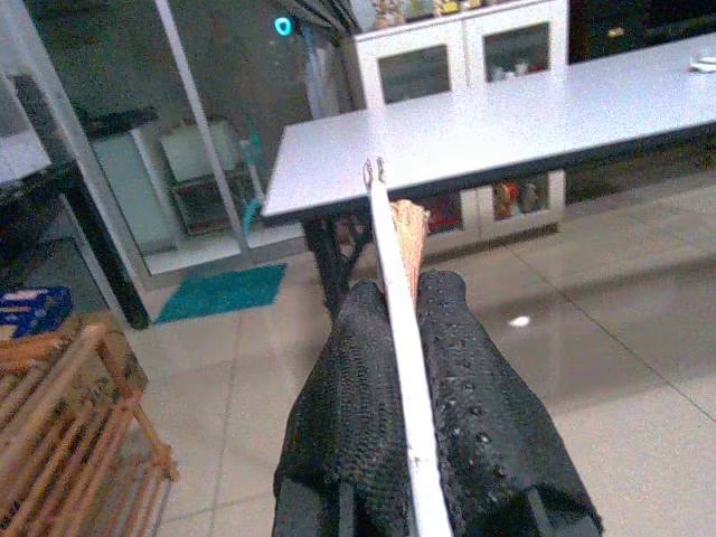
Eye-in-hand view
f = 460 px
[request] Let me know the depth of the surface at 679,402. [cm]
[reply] The camera is 107.6 cm from the surface at 679,402.
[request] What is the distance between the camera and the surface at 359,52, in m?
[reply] I'd estimate 1.476 m.
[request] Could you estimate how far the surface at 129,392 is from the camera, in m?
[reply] Maybe 0.994 m.
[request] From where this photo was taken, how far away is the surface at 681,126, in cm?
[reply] That's 57.3 cm.
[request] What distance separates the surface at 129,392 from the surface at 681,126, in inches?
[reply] My estimate is 43.7 in.
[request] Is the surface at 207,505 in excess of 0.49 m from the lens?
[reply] Yes
